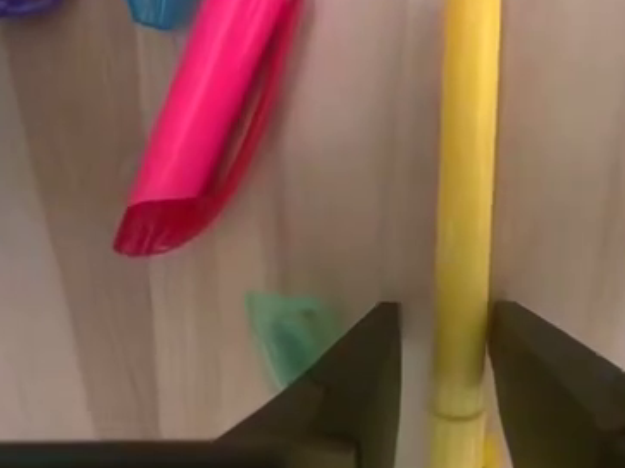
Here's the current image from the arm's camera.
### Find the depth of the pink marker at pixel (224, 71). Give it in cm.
Around 9 centimetres

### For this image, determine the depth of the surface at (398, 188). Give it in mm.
Around 102 millimetres

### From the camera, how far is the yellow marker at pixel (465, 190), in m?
Around 0.09 metres

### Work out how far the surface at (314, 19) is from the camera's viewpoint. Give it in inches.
Around 4 inches

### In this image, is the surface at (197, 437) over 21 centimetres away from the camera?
No

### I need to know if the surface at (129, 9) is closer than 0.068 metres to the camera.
No

